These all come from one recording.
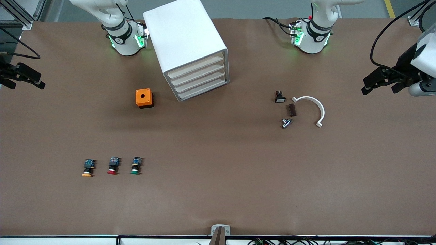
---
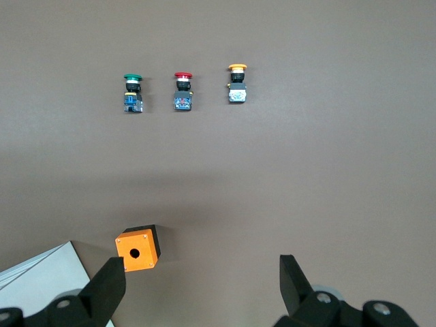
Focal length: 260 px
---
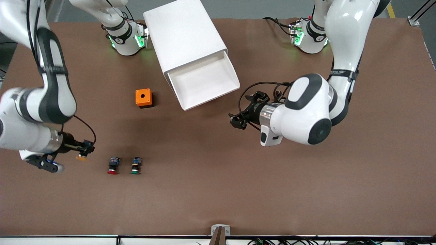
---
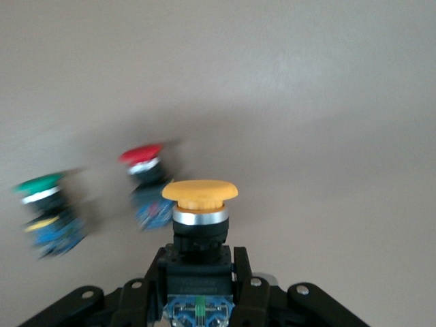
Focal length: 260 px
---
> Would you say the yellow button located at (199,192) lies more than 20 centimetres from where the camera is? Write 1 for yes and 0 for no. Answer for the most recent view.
0
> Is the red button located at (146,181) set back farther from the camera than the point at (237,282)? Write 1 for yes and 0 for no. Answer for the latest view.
1
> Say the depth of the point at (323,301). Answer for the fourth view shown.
The estimated depth of the point at (323,301) from the camera is 10 centimetres.
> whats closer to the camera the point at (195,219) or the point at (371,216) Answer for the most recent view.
The nearer to the camera, of the point at (195,219) and the point at (371,216), is the point at (195,219).
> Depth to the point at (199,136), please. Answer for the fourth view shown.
From the lens, the point at (199,136) is about 27 centimetres away.
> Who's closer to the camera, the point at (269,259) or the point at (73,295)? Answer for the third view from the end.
When the point at (269,259) and the point at (73,295) are compared by distance to the camera, the closer is the point at (73,295).
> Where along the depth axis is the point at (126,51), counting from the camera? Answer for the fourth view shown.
From the lens, the point at (126,51) is about 25 centimetres away.
